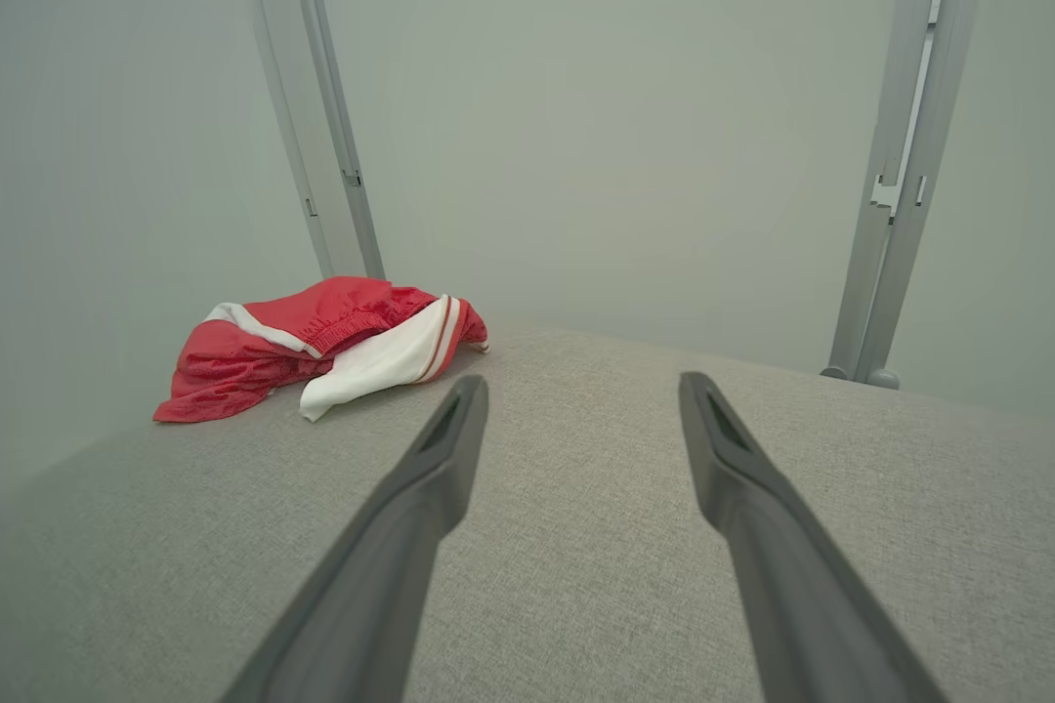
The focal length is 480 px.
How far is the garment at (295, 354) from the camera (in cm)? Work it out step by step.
Real size ≈ 27.3 cm
Endpoints: (170, 384), (476, 313)
Size in the image = √((476 − 170)² + (384 − 313)²) = 314 px
Distance from the camera = focal length × real size / size in the image = 480 × 27.3 / 314 = 41.7 cm
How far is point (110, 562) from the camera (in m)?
0.282
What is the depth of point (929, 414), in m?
0.344
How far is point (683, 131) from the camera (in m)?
0.622
